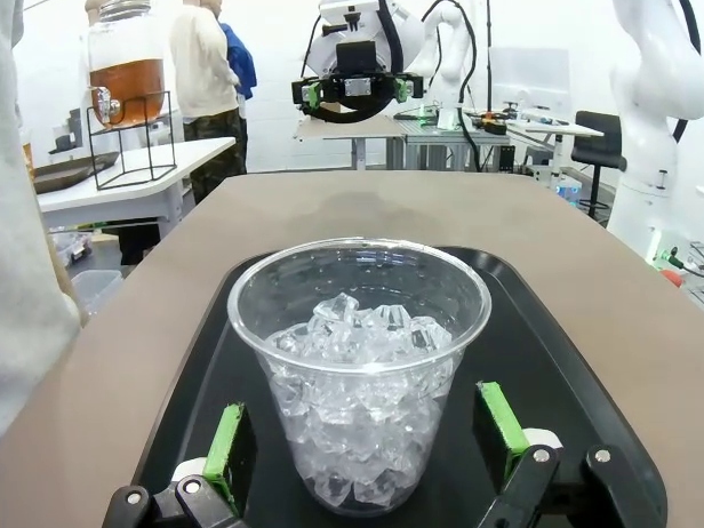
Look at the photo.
- What is the depth value of point (78, 100)?
A) 2.975 m B) 6.400 m
- A)
- Which object lies further away from the lens, point (216, 44) or point (100, 348)?
A) point (216, 44) B) point (100, 348)
- A)
- Between point (559, 484) and point (533, 72), what's the distance?
A) 2.501 m B) 1.222 m
- A)
- For this image, is the camera closer to point (533, 72) or not, when compared with point (559, 484)?
A) No B) Yes
- A)
- Please determine how far apart point (476, 192) and point (78, 100) are.
A) 5.967 m B) 9.255 m C) 2.481 m D) 3.847 m
- D)
- What is the depth value of point (598, 357)?
A) 0.176 m B) 0.268 m C) 0.407 m D) 0.116 m
- B)
- For this image, is point (476, 192) less than 1.3 m away from the camera?
A) No B) Yes
- B)
